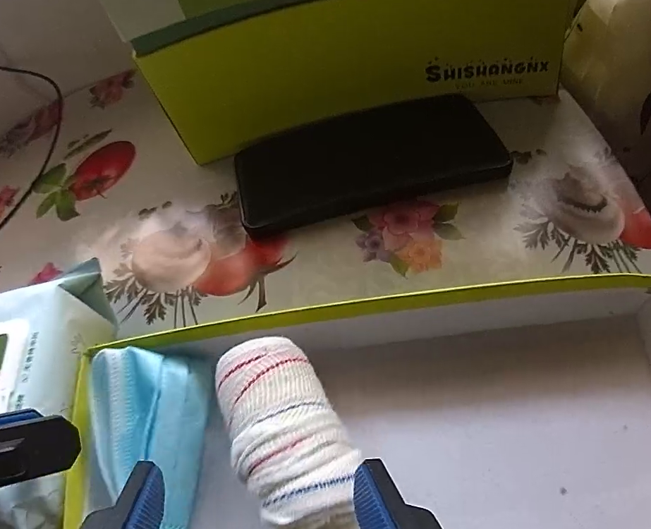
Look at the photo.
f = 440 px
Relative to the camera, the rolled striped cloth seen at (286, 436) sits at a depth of 14 centimetres.
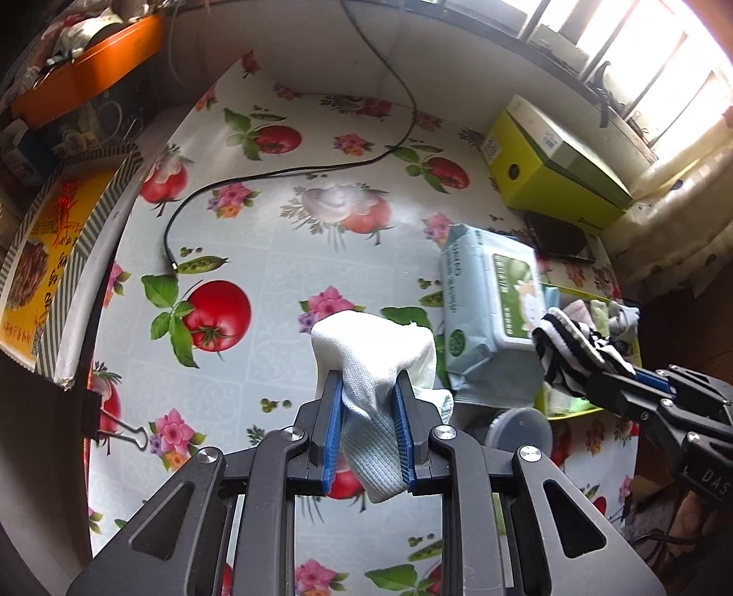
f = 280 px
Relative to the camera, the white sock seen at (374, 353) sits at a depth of 11 centimetres.
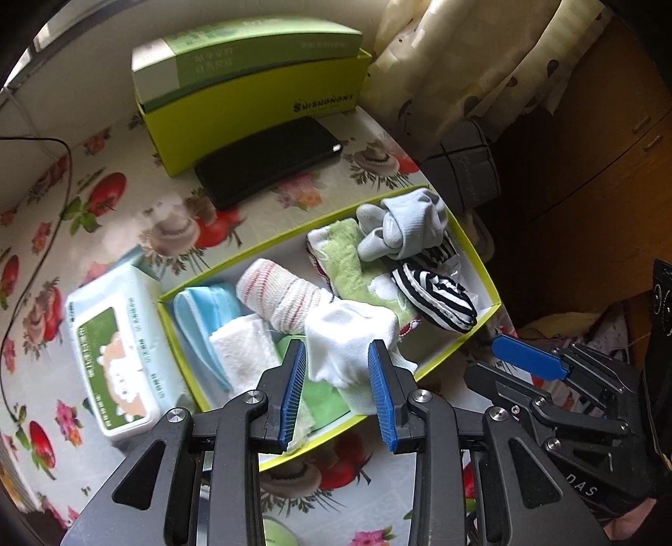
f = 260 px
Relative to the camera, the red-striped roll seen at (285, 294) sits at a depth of 18 centimetres.
